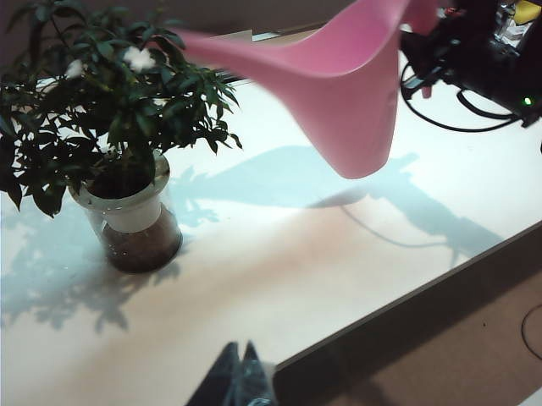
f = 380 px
Please estimate the fingertips' distance from the plant. Answer: I estimate 0.286 m.
